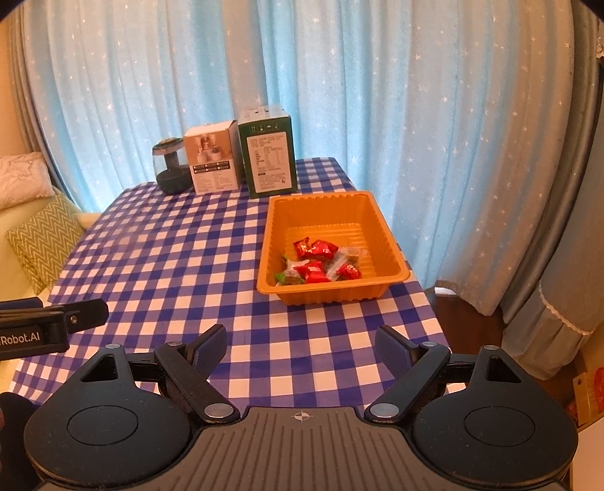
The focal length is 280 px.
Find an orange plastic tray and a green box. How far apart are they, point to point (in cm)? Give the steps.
Orange plastic tray: at (344, 219), depth ~ 59.5 cm
Green box: at (265, 128), depth ~ 60.7 cm
Gap across the image ~ 28.3 cm
Depth gap = 60.7 - 59.5 = 1.2 cm
Total distance = sqrt(gap across the image**2 + depth gap**2) = sqrt(28.3**2 + 1.2**2) = 28.3 cm
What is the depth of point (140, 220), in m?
0.698
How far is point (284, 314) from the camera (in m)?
0.430
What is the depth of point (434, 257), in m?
1.180
